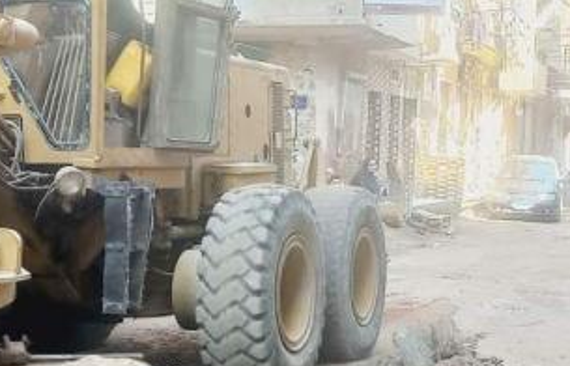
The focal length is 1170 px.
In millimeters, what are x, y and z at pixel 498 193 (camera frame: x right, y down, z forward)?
(5265, 254, 28920)

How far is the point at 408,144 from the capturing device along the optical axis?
95.4 ft

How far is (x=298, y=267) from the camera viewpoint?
21.5 ft

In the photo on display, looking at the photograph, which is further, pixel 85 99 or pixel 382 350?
pixel 382 350

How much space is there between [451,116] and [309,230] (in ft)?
90.9

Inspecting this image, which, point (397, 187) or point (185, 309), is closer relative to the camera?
point (185, 309)

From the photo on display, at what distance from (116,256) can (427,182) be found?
945 inches

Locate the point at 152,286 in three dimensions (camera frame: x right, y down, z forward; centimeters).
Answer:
(-78, 61, 684)

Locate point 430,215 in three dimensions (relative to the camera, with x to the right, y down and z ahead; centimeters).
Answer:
(283, 63, 2273)

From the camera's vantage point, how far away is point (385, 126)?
27.5m

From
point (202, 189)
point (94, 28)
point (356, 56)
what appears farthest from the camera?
point (356, 56)

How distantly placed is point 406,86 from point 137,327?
20821 millimetres

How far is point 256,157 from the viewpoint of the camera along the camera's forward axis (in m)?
7.91

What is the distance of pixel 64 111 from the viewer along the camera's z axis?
555 centimetres

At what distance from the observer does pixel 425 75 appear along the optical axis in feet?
100.0

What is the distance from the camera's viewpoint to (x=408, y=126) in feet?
96.2

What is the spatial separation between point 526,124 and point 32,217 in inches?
1720

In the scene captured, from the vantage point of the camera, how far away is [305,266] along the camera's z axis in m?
6.60

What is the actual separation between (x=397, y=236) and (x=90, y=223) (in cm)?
1554

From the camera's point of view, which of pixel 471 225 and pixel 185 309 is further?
pixel 471 225

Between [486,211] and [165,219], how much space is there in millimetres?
23457

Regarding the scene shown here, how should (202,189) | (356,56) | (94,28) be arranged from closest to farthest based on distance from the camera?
(94,28), (202,189), (356,56)

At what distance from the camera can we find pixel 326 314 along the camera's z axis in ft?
23.8
